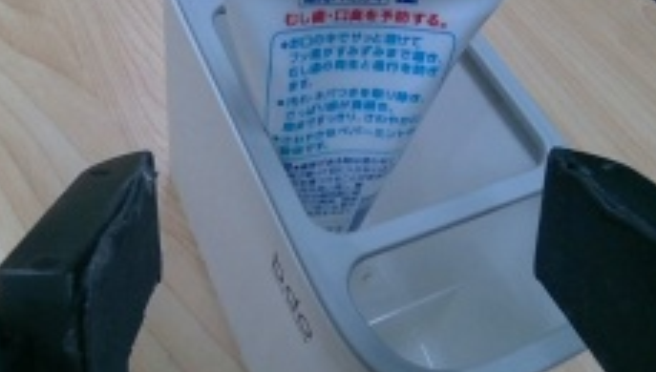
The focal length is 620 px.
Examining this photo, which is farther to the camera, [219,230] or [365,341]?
[219,230]

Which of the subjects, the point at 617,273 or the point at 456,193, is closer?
the point at 617,273

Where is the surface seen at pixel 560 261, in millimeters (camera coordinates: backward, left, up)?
(-97, -35, -11)

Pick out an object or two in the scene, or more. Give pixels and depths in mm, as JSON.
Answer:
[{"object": "white holder", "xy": [264, 276], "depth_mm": 158}]

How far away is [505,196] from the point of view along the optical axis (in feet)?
0.485

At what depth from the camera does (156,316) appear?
0.229 m

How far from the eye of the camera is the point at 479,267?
19.6 centimetres

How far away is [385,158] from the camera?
0.146 meters

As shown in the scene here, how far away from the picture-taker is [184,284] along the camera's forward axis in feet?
0.780

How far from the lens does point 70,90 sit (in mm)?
272

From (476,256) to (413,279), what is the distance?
0.093 feet

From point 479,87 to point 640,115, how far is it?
20.8 centimetres

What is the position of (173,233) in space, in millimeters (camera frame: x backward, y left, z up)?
(-247, 62, -19)

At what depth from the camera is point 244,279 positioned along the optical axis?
7.14 inches

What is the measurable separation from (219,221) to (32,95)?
0.130m

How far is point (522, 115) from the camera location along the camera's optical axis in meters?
0.165

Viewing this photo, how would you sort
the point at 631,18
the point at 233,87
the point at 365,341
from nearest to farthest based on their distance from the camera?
1. the point at 365,341
2. the point at 233,87
3. the point at 631,18

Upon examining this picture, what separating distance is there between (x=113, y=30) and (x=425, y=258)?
191 millimetres
